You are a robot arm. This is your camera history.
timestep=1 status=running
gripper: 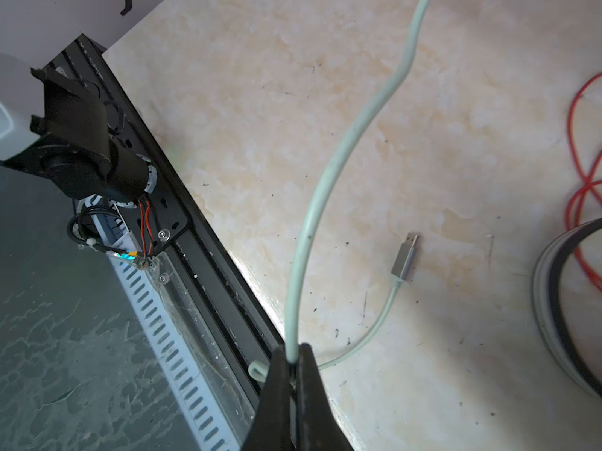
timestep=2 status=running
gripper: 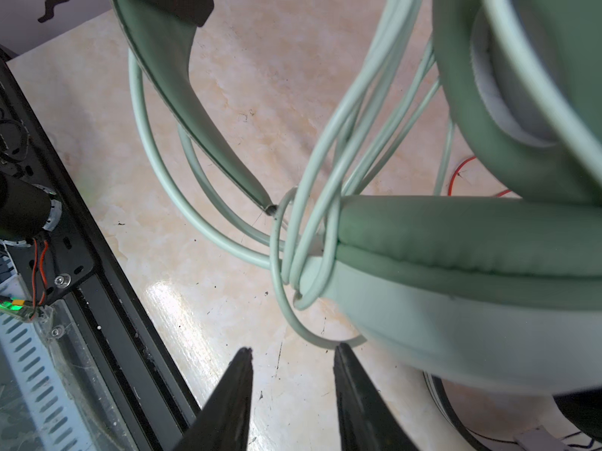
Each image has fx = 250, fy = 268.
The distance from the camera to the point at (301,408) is 274 mm.
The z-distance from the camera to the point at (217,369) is 277 mm.
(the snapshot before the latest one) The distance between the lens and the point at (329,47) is 341 mm.
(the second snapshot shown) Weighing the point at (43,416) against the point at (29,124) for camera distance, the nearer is the point at (43,416).
